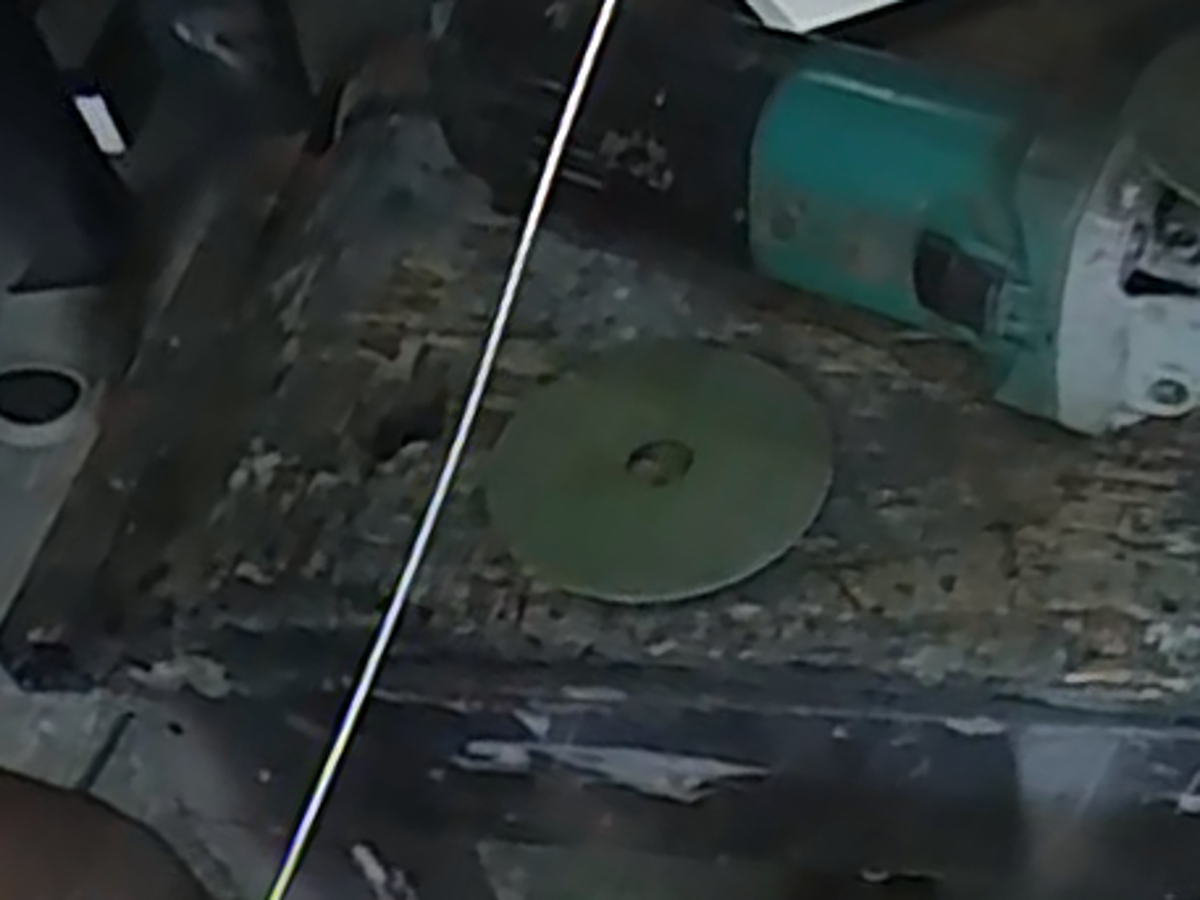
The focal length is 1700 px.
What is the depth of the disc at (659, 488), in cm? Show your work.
Opposite edges: (484, 470), (832, 470)
Physical size ≈ 8.6 cm
Size in the image = 832 − 484 = 348 px
Depth = focal length × physical size / size in the image = 1700 × 8.6 / 348 = 42.0 cm
